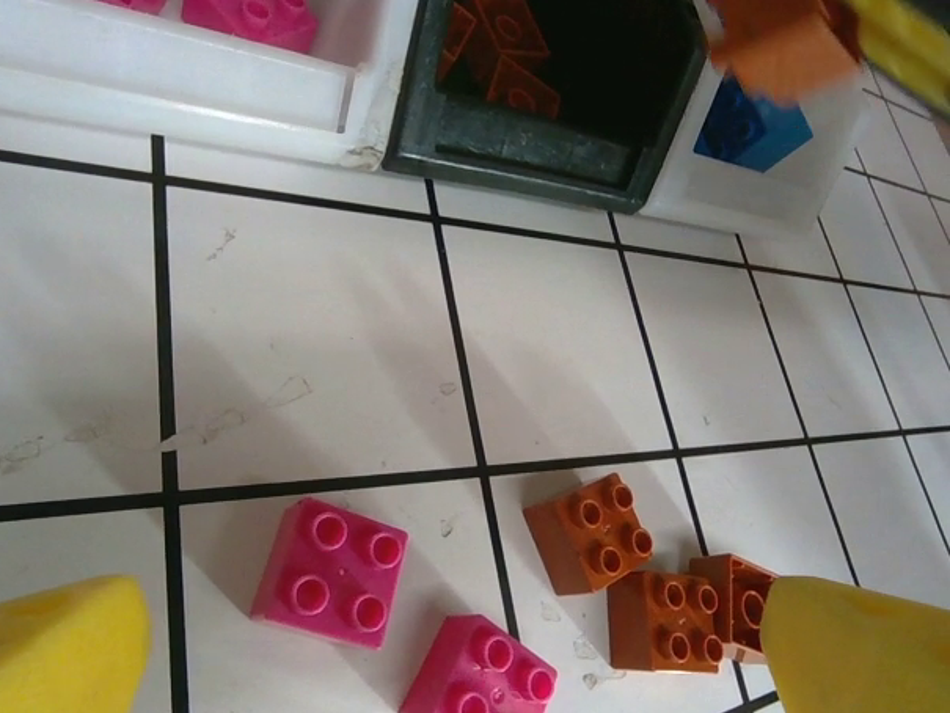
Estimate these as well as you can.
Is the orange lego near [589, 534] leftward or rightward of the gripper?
Right
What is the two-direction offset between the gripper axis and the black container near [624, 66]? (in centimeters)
Right: 7.2 centimeters / up: 7.5 centimeters
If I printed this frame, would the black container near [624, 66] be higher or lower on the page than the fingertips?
Higher
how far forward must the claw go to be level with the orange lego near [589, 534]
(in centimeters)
Around 9.1 centimeters
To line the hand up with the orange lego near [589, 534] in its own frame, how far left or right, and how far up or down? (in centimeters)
Right: 4.5 centimeters / down: 6.3 centimeters
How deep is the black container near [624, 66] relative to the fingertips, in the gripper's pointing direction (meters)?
Around 0.221 meters
